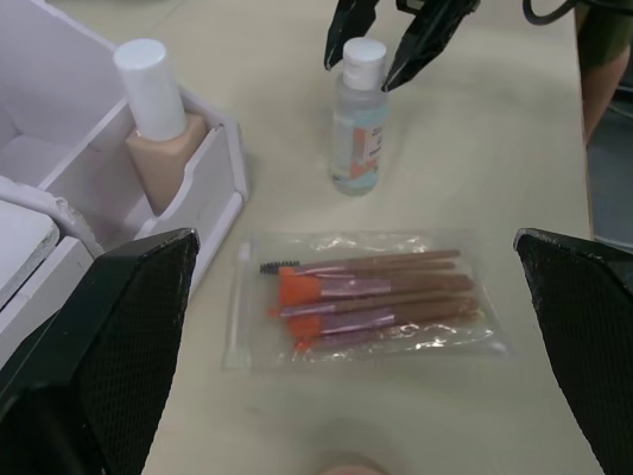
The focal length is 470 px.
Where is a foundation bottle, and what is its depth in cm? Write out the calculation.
Location: (168, 134)
Endpoints: (130, 41), (182, 177)
Apparent span = √((182 − 130)² + (177 − 41)²) = 146 px
True span ≈ 7.2 cm
Depth = focal length × true span / apparent span = 470 × 7.2 / 146 = 23.2 cm
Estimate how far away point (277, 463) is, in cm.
21.6
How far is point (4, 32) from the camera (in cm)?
26.3
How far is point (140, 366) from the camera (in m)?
0.07
